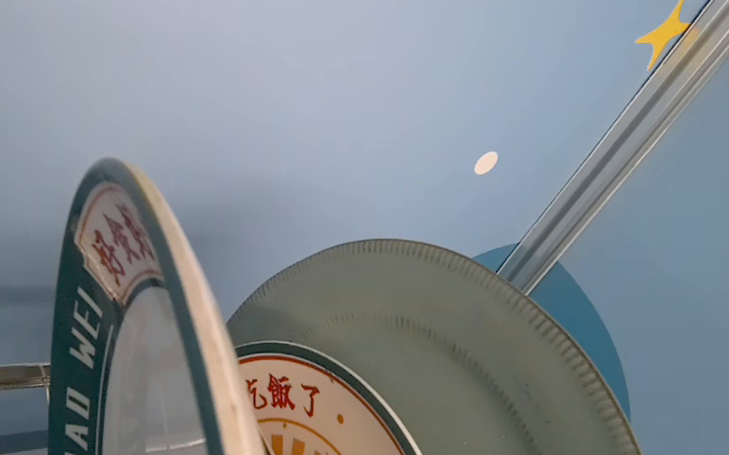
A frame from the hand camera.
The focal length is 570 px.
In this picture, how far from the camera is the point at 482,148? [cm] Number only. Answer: 56.3
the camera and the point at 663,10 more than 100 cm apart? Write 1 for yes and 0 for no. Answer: 0
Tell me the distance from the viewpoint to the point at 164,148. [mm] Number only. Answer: 370
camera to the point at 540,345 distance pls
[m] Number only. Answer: 0.185
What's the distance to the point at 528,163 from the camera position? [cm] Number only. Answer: 61.9
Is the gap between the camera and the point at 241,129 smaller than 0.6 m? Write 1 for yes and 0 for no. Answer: 1
